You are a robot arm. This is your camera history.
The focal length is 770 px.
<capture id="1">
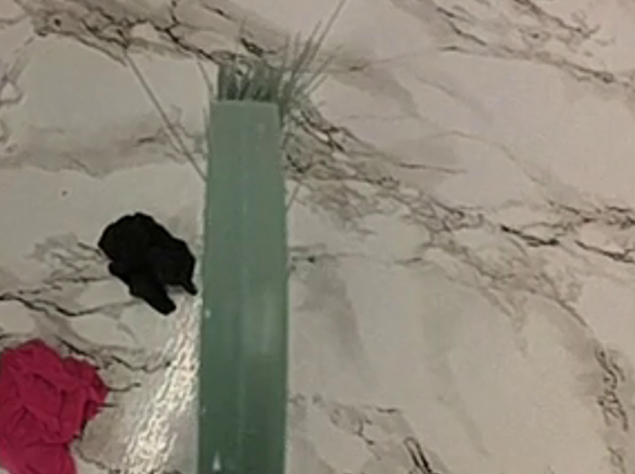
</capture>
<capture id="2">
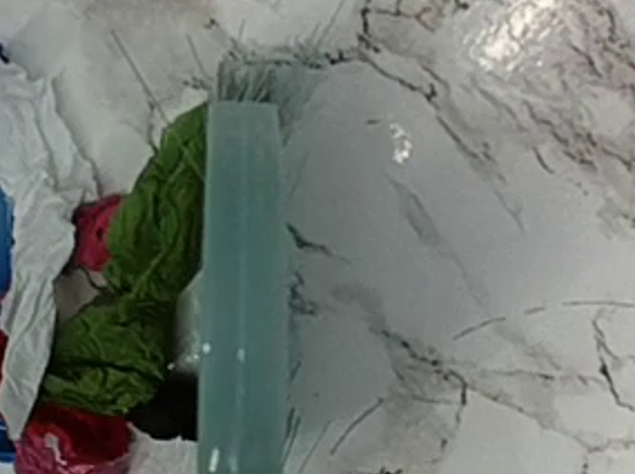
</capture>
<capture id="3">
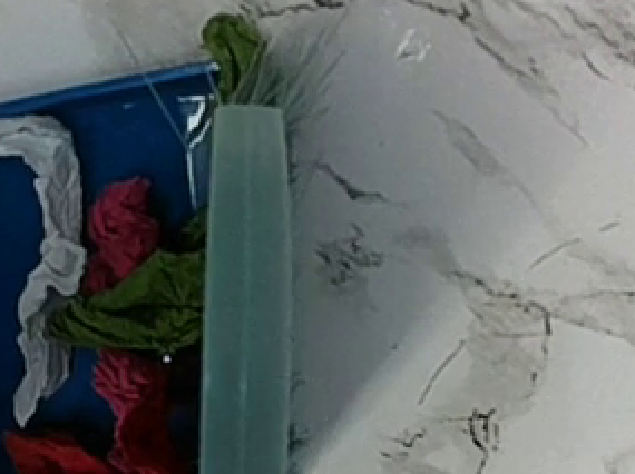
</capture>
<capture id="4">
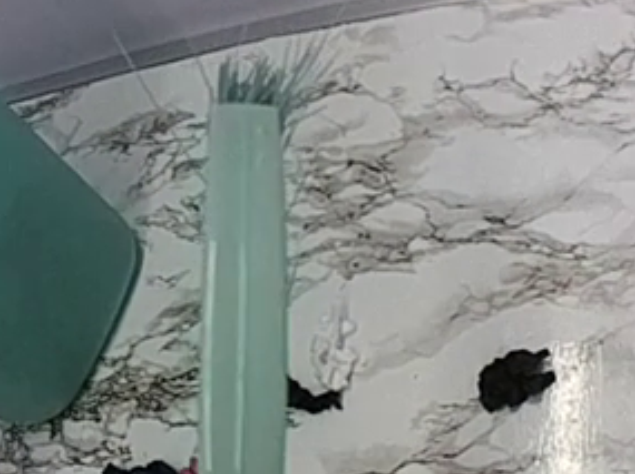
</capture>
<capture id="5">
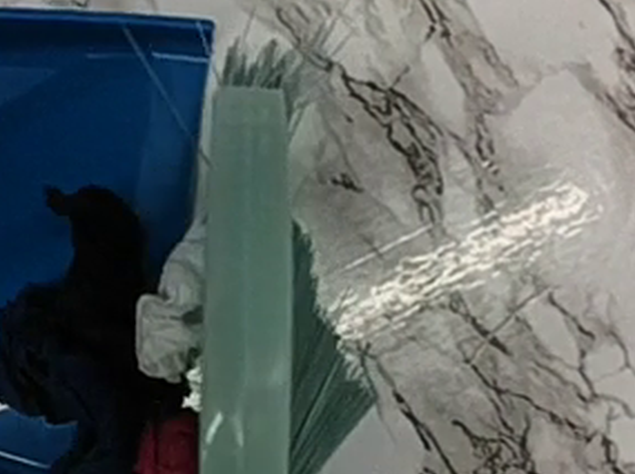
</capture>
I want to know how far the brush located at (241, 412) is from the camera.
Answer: 3.2 in
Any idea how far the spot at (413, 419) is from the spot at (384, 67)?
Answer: 3.5 in
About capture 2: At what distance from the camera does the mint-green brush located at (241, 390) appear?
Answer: 3.2 in
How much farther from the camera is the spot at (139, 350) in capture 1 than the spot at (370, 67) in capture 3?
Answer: 5.5 in
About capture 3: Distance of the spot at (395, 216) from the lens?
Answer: 7.3 in
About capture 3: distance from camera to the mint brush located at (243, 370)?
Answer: 3.2 in
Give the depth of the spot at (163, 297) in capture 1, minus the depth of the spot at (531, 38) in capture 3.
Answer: 6.0 in
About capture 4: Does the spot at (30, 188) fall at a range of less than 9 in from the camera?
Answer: no
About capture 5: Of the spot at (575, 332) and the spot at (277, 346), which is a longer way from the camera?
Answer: the spot at (575, 332)
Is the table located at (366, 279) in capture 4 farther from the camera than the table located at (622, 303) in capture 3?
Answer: yes
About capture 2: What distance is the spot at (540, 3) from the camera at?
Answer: 6.9 in
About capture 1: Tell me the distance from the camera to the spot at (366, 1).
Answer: 14.8 in
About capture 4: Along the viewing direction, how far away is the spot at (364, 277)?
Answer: 19.6 in
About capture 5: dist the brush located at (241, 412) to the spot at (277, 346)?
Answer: 0.3 in
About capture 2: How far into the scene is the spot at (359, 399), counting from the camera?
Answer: 8.1 in
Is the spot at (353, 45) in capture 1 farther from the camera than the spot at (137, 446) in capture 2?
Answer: yes
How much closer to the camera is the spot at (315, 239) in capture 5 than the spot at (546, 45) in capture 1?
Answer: 7.9 in
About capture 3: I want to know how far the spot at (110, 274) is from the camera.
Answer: 7.4 in
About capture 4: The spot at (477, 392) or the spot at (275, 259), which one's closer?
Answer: the spot at (275, 259)
